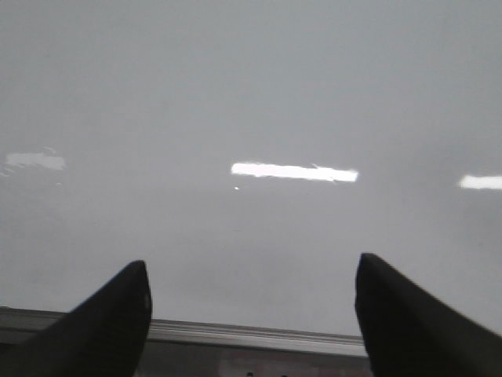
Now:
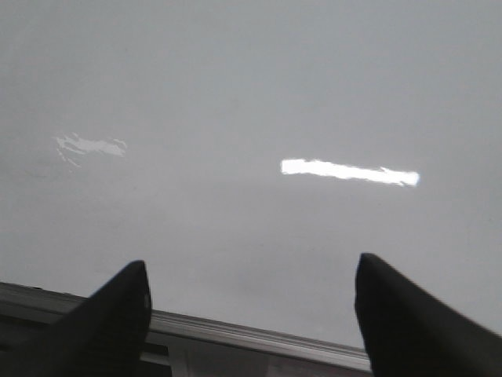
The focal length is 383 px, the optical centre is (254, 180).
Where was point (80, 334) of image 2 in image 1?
on the gripper
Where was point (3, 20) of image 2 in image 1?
out of view
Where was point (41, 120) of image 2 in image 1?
out of view
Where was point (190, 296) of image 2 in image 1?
hidden
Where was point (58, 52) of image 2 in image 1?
out of view
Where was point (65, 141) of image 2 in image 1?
out of view
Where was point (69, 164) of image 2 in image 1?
out of view
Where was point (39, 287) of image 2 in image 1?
out of view
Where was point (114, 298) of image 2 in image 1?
on the gripper
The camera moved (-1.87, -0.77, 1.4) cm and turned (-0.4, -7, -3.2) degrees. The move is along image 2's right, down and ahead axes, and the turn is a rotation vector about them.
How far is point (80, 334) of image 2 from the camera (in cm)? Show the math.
In image 1: it moves with the camera, so can't triangulate
Depth by eye ≈ 7.5 cm
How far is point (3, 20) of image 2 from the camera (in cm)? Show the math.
In image 1: out of view, so can't triangulate
Depth by eye ≈ 39.4 cm
